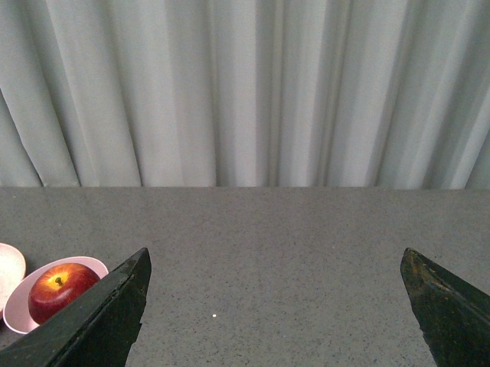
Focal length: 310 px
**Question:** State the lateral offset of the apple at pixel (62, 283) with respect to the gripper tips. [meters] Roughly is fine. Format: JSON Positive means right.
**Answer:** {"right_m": -0.22}

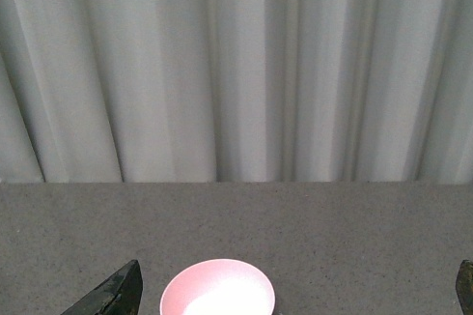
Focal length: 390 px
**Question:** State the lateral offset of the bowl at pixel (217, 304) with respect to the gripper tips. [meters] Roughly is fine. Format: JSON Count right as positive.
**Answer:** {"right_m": -0.06}

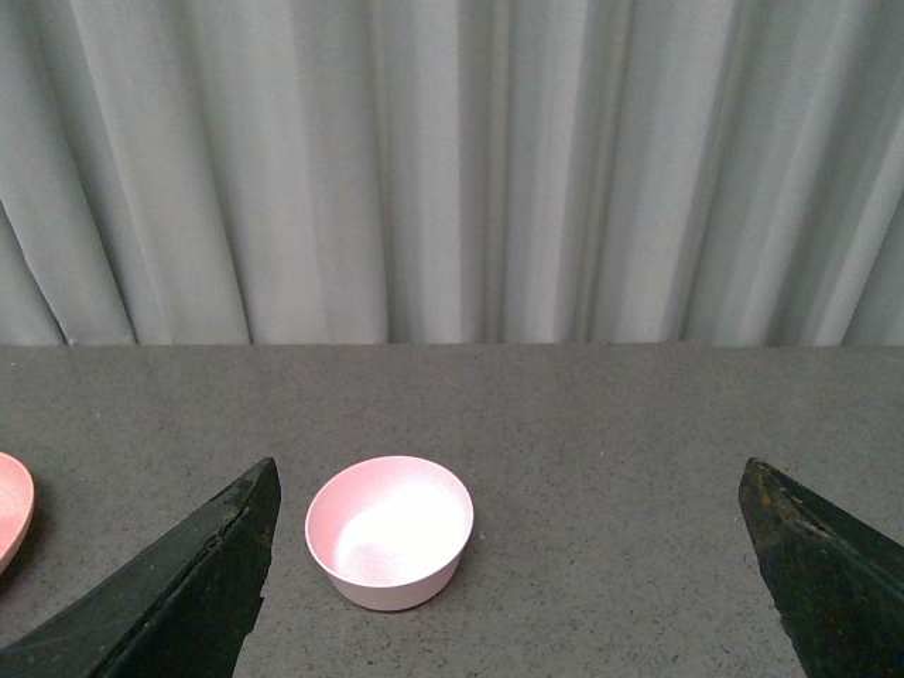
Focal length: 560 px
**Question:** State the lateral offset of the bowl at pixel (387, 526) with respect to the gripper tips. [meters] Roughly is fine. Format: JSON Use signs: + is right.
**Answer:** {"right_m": -0.06}

